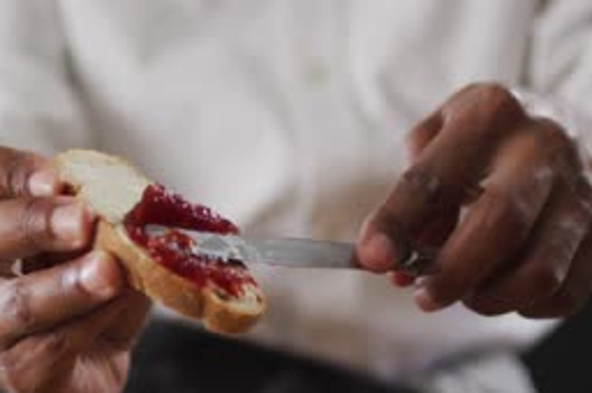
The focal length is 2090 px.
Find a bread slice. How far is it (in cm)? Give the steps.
Position in the image: (137, 260)
Opposite edges: (61, 153), (243, 331)
Apparent size = √((243 - 61)² + (331 - 153)²) = 255 px
Physical size ≈ 12.2 cm
Depth = focal length · physical size / apparent size = 2090 · 12.2 / 255 = 100.0 cm
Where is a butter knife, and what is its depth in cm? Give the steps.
Position in the image: (287, 250)
Opposite edges: (146, 232), (428, 264)
Apparent size = √((428 - 146)² + (264 - 232)²) = 284 px
Physical size ≈ 13.4 cm
Depth = focal length · physical size / apparent size = 2090 · 13.4 / 284 = 98.6 cm
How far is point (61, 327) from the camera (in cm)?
102.7
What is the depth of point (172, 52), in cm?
139.5
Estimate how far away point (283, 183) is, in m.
1.388
